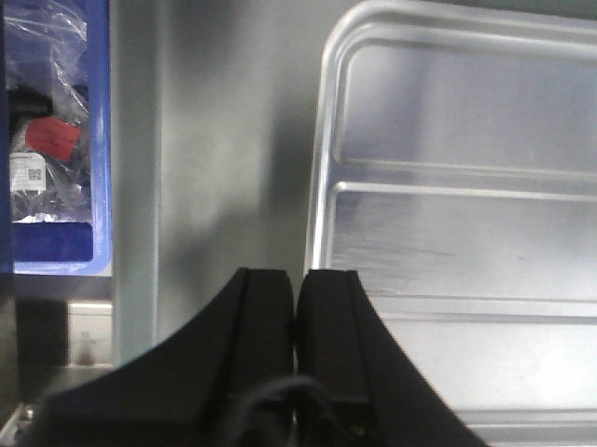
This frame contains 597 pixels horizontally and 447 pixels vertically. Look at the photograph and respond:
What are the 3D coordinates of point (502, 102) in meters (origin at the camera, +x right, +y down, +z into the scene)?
(0.073, -0.035, 0.159)

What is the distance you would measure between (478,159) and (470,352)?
0.07 m

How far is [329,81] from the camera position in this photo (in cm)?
15.3

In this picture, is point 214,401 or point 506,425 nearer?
point 214,401

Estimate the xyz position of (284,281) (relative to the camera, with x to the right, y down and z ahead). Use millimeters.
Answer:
(-1, 19, 109)

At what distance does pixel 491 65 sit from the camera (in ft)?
0.52

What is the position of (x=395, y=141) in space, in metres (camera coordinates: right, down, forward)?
(0.037, -0.021, 0.158)

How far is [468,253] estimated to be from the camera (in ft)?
0.55

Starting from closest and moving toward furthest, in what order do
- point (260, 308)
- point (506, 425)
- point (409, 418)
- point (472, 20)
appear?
point (409, 418) → point (260, 308) → point (472, 20) → point (506, 425)

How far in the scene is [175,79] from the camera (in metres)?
0.15

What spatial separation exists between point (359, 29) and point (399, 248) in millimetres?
76

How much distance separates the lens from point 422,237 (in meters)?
0.17

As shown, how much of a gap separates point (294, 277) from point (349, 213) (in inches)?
1.24

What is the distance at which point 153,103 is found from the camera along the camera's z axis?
0.15m

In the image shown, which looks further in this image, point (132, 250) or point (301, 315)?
point (132, 250)

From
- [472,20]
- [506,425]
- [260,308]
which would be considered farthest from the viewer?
[506,425]

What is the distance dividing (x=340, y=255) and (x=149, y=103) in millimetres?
83

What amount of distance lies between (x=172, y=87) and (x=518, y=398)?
17.2 centimetres

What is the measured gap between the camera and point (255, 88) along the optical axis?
15.8 centimetres

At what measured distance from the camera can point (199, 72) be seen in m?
0.16

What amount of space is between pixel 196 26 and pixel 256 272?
3.51 inches

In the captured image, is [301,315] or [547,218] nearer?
[301,315]

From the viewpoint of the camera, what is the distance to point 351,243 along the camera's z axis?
16.3cm
